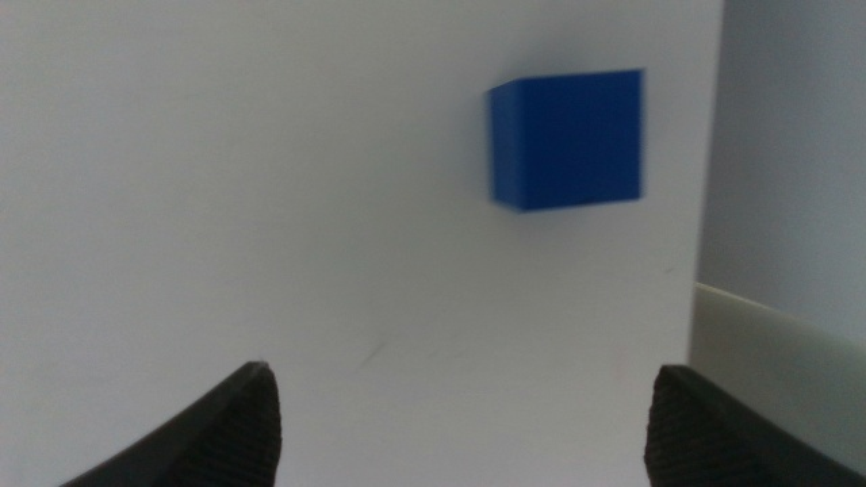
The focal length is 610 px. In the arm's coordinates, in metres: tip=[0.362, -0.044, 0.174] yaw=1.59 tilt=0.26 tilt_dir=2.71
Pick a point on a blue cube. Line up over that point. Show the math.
Blue cube: at (563, 117)
Where the gripper would land: (407, 267)
Error right in the picture ~ 0.054 m
Error up in the picture ~ 0.066 m
Picture right, in the arm's axes = (cos(yaw), sin(yaw)) = (cos(1.59), sin(1.59)) = (-0.019, 1.000)
Picture up, in the arm's axes = (-sin(yaw), cos(yaw)) = (-1.000, -0.019)
Move = error right * picture right + error up * picture up = 0.054 * (-0.019, 1.000) + 0.066 * (-1.000, -0.019) = (-0.067, 0.053) m
Goal = tip + move = (0.362, -0.044) + (-0.067, 0.053) = (0.295, 0.009) m
Distance to move = sqrt((-0.067)**2 + 0.053**2) = 0.085 m
Lined up before moving (within 0.02 m)? 0.085 >= 0.02, so no
